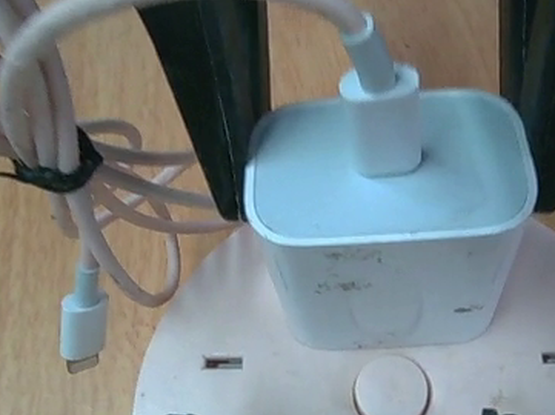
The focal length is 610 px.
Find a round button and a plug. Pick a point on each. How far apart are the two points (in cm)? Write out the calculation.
Round button: at (392, 389), depth ≈ 11.3 cm
Plug: at (85, 308), depth ≈ 11.5 cm
Gap across the image ≈ 6.0 cm
Depth gap = 11.5 − 11.3 = 0.2 cm
Total distance = √(gap across the image² + depth gap²) = √(6.0² + 0.2²) = 6.0 cm
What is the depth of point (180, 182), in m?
0.181
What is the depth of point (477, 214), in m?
0.084
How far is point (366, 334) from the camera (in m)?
0.112
